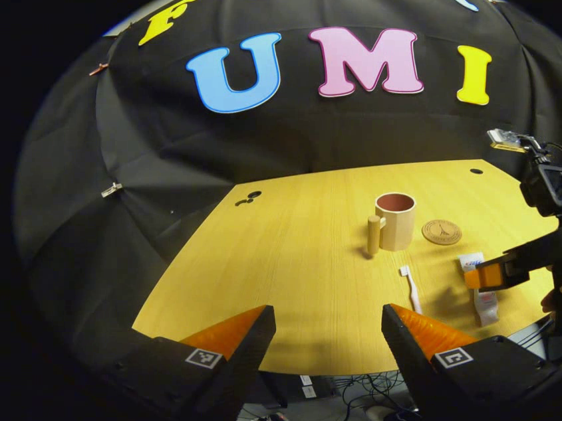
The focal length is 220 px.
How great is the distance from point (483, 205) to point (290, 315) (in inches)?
22.19

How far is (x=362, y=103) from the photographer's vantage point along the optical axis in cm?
56.2

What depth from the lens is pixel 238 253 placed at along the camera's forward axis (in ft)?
1.59

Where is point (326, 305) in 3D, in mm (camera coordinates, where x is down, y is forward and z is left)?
(173, 302, -66)

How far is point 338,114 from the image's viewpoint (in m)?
0.60

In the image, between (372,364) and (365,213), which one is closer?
(372,364)

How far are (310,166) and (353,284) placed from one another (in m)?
0.54

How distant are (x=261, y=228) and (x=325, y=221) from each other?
6.55 inches

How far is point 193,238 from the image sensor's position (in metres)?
0.60

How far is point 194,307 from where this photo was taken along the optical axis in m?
0.36

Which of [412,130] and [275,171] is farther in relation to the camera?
[275,171]

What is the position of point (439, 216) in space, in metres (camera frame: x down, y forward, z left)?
(0.016, 0.400, -0.370)

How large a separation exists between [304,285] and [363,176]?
0.49 m

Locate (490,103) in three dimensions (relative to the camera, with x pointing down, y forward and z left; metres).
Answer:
(-0.482, 0.395, -0.737)

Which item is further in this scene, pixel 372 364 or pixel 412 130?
pixel 412 130

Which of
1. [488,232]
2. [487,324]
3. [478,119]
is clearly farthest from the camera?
[478,119]

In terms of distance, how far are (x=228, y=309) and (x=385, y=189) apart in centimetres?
53.4

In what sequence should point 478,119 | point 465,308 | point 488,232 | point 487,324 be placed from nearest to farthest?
point 487,324, point 465,308, point 488,232, point 478,119

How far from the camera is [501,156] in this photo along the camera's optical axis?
1.580 ft

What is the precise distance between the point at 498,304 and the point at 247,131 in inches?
32.94

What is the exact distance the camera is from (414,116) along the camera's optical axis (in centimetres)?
54.5

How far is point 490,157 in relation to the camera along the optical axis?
0.54 m

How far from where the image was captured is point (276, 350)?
251 millimetres
